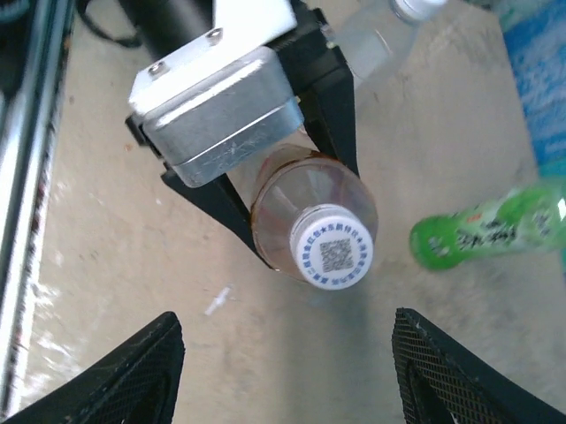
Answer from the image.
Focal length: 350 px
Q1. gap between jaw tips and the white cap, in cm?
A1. 4.0 cm.

